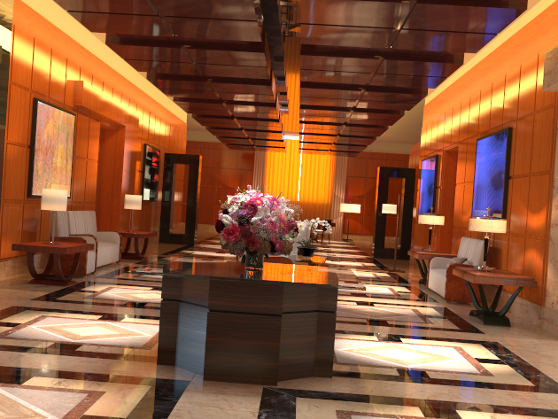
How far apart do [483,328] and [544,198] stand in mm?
1792

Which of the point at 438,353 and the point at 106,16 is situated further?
the point at 106,16

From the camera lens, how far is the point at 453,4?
7.60 m

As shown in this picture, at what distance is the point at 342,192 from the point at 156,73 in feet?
65.9

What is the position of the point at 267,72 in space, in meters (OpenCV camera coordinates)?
(-0.19, -2.11, 12.04)

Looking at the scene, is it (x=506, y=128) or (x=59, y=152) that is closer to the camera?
(x=506, y=128)

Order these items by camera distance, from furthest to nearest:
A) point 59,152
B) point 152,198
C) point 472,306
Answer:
point 152,198 > point 59,152 > point 472,306

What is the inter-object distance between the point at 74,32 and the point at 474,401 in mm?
10209

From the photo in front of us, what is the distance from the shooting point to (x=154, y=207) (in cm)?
2157

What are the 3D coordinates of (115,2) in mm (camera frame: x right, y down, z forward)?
(-1726, -2188, 8245)

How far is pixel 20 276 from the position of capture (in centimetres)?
1104

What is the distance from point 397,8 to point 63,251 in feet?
16.8

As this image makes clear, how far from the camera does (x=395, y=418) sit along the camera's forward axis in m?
4.83

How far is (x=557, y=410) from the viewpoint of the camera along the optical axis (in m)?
5.34

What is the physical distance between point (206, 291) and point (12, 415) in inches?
68.4

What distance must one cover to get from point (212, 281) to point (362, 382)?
1362 millimetres

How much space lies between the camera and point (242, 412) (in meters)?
4.70

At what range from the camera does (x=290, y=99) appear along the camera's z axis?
21.5 metres

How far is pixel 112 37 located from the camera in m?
10.6

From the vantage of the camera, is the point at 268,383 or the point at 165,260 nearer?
the point at 268,383

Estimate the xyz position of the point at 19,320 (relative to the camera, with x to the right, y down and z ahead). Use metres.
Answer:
(-2.47, 1.05, 7.40)

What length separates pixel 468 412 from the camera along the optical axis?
16.8 feet

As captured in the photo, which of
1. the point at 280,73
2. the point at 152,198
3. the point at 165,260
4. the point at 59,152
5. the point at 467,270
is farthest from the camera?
the point at 152,198
